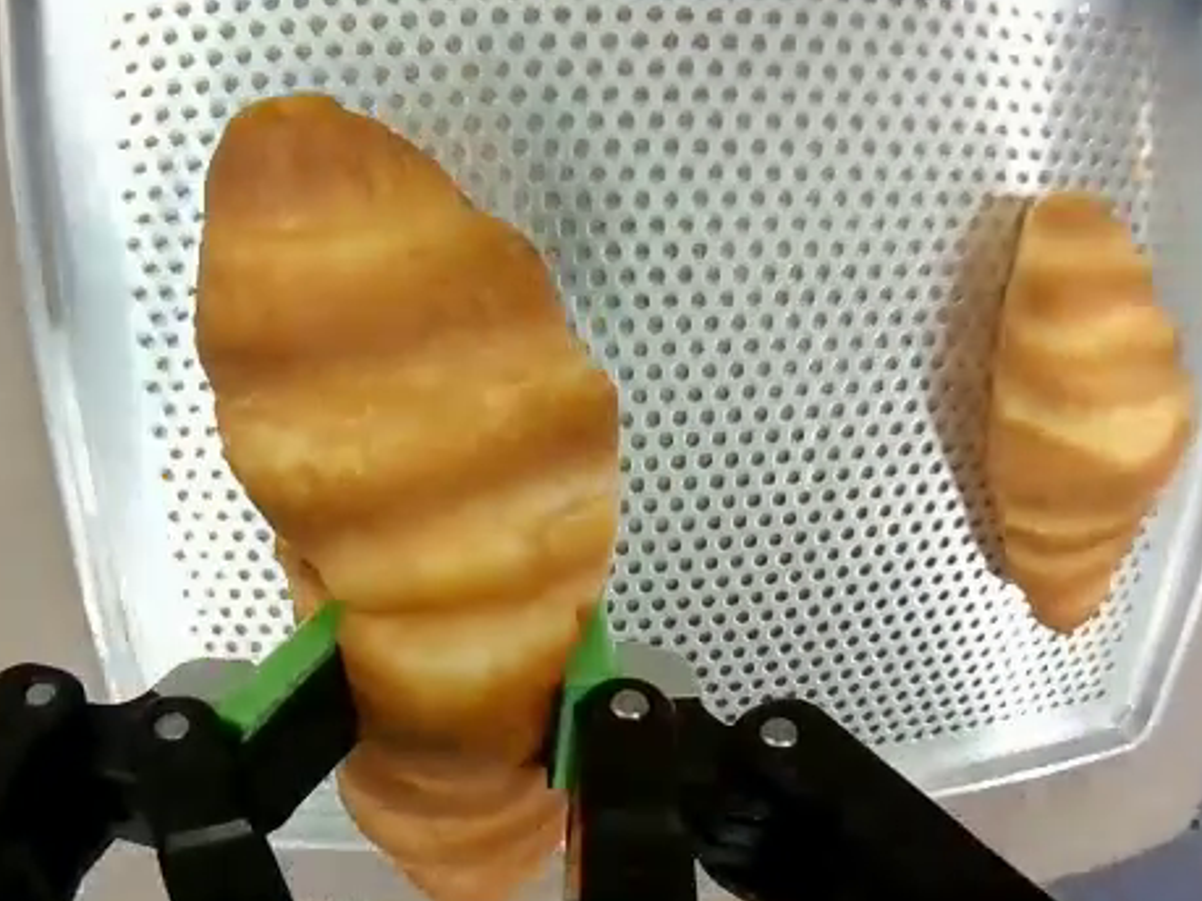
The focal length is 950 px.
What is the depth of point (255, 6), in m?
0.236
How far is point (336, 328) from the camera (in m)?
0.107
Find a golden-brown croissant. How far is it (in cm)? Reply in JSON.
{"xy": [409, 438], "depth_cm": 10.8}
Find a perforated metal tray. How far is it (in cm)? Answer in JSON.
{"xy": [724, 72], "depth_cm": 24.0}
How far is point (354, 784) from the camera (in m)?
0.131
